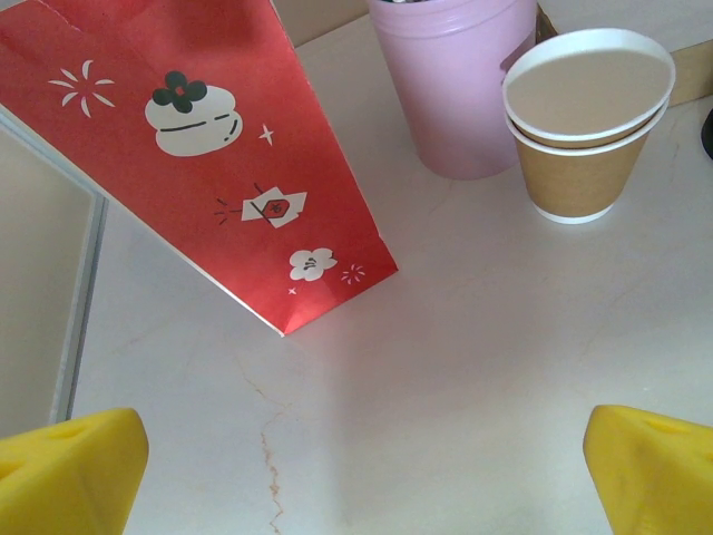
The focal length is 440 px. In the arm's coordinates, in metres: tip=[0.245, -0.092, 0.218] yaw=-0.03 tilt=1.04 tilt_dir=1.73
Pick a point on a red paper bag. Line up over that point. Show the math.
Red paper bag: at (212, 145)
Going straight down, the gripper lands at: (471, 501)
Gap right in the image ≈ -0.081 m
Gap up in the image ≈ 0.139 m
Image right, in the arm's axes = (cos(yaw), sin(yaw)) = (cos(-0.03), sin(-0.03)) = (1.000, -0.030)
Image up, in the arm's axes = (-sin(yaw), cos(yaw)) = (0.030, 1.000)
Move = gap right * image right + gap up * image up = -0.081 * (1.000, -0.030) + 0.139 * (0.030, 1.000) = (-0.077, 0.141) m
New position = tip + move = (0.245, -0.092) + (-0.077, 0.141) = (0.168, 0.049) m
Distance to move = sqrt((-0.077)^2 + 0.141^2) = 0.161 m
Already lined up (within 0.02 m)? 0.161 >= 0.02, so no
